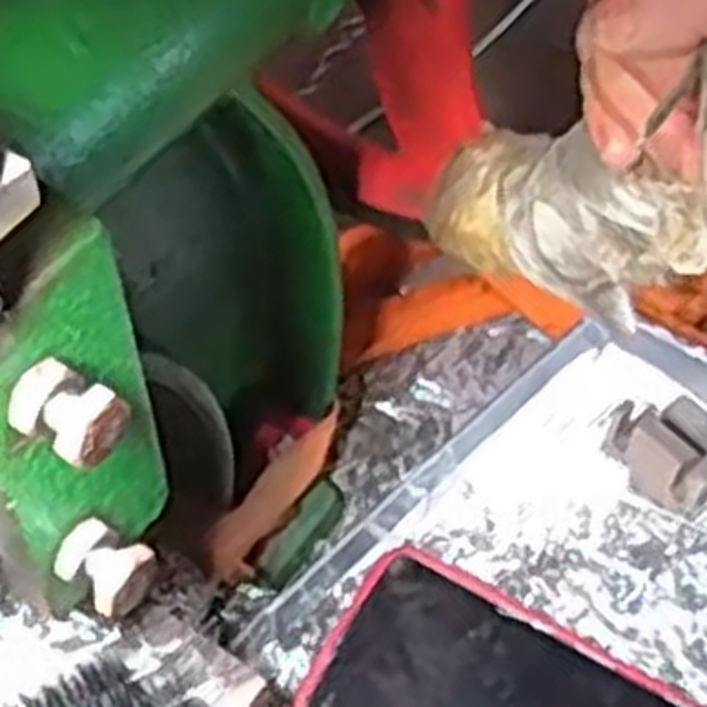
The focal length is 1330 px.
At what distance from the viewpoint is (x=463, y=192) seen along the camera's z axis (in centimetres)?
40.3

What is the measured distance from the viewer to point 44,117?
271 mm

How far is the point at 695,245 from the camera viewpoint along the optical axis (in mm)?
312

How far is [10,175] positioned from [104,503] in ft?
0.34

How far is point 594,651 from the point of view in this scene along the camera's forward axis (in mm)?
444

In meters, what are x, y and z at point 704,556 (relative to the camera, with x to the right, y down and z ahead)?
(0.123, 0.071, 0.479)

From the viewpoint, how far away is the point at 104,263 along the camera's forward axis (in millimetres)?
233

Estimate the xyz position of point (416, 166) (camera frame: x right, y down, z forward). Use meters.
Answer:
(0.019, -0.059, 0.415)

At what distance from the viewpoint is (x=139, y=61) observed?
0.28 m

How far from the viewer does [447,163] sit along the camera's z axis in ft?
1.32

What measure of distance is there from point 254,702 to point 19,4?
203 millimetres

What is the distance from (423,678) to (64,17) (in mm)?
244

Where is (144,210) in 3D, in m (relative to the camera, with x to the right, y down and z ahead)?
(-0.057, -0.039, 0.361)

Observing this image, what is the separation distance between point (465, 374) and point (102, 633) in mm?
203

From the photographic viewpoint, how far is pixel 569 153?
1.204ft

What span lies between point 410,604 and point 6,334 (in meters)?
0.25

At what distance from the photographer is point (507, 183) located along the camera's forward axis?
0.39 meters
